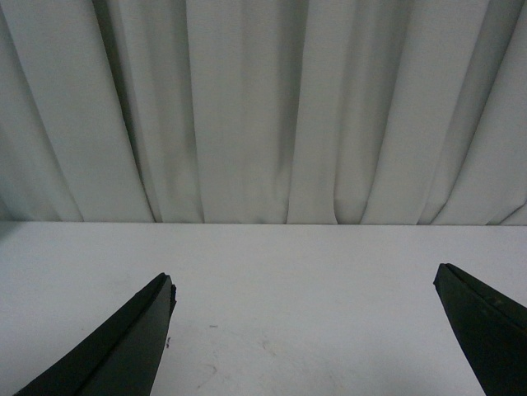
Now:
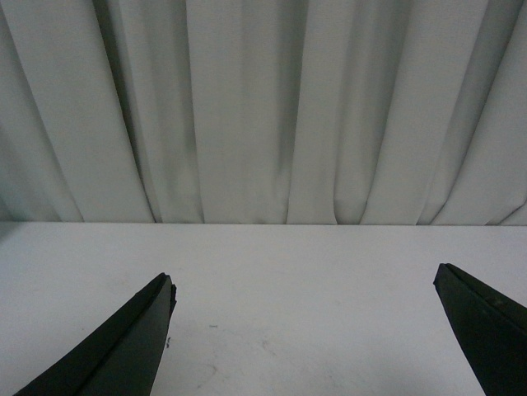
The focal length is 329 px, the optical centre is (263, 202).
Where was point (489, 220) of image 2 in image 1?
[490, 220]
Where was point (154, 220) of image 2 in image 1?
[154, 220]
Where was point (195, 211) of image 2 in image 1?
[195, 211]
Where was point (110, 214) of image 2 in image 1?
[110, 213]
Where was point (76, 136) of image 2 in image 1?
[76, 135]
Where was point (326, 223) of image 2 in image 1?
[326, 223]
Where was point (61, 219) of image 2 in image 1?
[61, 218]
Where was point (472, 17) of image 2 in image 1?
[473, 16]
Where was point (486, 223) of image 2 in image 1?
[486, 223]
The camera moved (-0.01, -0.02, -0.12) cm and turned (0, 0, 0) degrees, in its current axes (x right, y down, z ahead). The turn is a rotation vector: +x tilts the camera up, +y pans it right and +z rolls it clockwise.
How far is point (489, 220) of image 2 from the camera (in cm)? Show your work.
Same point in image 1: (490, 220)
Lens distortion: small
Without the rotation = (490, 220) rotated by (0, 0, 0) degrees = (490, 220)
Parallax in x = 490 - 489 = 1 px, too small to triangulate
Depth ≈ 55.1 cm
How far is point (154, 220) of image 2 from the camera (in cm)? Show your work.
Same point in image 1: (154, 220)
Lens distortion: small
Without the rotation = (154, 220) rotated by (0, 0, 0) degrees = (154, 220)
Parallax in x = 154 - 154 = 0 px, too small to triangulate
Depth ≈ 57.7 cm
